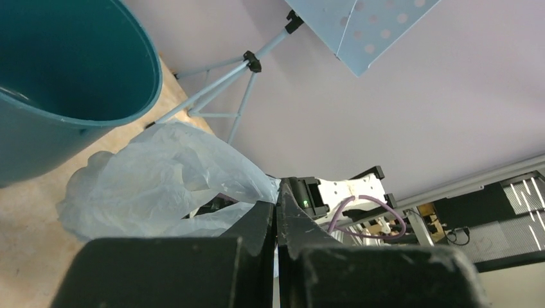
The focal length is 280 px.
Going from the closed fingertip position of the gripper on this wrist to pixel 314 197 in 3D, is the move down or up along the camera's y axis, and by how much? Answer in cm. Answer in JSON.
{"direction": "down", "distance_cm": 5.0}

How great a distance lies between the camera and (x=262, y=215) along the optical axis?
9.9 centimetres

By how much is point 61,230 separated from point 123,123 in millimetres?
285

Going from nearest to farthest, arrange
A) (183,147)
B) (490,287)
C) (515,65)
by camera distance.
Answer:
(183,147) → (515,65) → (490,287)

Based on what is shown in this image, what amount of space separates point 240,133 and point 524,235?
469.2 centimetres

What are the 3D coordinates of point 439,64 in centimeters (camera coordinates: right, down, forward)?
(41.7, -23.1, 70.7)

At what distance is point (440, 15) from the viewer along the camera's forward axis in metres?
0.66

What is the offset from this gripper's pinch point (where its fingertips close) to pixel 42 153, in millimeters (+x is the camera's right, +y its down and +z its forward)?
(-283, -21, 182)

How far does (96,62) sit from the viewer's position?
17.45 inches

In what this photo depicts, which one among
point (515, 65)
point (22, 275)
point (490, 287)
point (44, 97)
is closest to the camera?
point (22, 275)

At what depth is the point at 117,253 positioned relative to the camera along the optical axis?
0.03m

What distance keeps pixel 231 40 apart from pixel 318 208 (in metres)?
0.61

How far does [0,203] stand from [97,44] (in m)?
0.28

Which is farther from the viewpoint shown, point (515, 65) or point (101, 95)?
point (515, 65)

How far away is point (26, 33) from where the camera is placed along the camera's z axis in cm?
40.4

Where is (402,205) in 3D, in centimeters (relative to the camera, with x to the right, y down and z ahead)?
(40.3, 16.4, 88.9)

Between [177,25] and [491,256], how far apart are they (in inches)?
187.27

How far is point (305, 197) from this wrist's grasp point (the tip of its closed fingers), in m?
0.29

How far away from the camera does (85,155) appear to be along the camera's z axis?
21.38 inches

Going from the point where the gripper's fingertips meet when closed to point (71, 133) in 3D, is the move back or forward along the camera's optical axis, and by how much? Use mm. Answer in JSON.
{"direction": "forward", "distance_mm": 151}

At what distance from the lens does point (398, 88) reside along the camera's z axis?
0.76 metres

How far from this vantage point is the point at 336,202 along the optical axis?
18.35 inches

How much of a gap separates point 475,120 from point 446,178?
192 millimetres

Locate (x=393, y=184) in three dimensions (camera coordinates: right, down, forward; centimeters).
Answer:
(37.5, 9.8, 89.2)

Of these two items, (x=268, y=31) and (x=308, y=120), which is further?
(x=308, y=120)

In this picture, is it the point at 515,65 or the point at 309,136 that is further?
the point at 309,136

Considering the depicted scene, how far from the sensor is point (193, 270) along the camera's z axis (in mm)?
31
